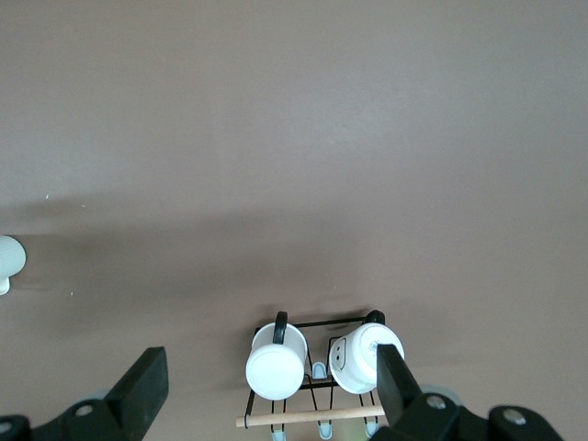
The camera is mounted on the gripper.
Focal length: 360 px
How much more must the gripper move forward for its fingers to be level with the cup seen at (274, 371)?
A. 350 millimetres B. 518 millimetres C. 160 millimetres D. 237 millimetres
A.
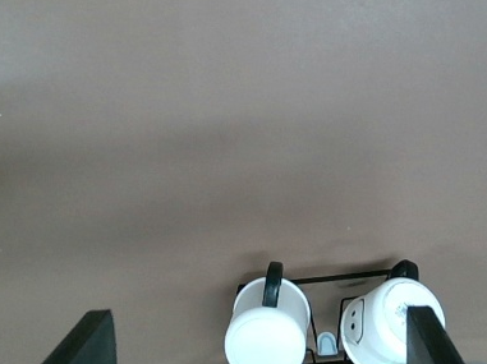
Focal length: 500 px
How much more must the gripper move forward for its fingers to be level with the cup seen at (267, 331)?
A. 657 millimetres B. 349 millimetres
B.
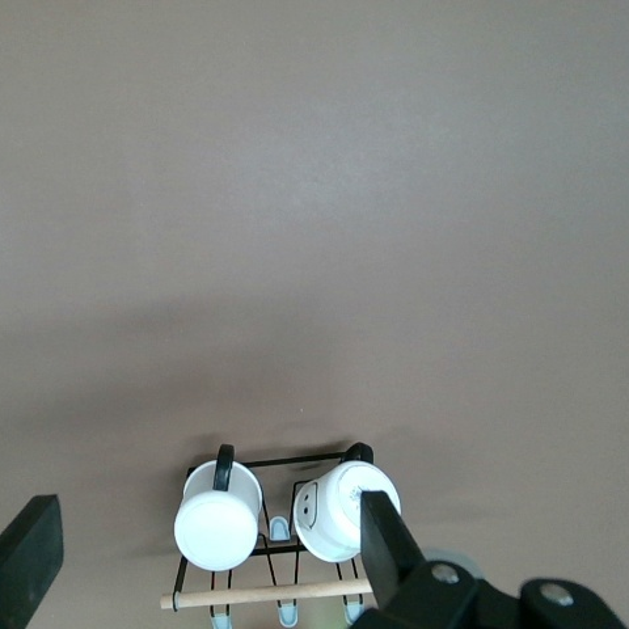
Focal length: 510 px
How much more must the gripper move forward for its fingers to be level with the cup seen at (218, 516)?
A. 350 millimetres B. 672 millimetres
A.
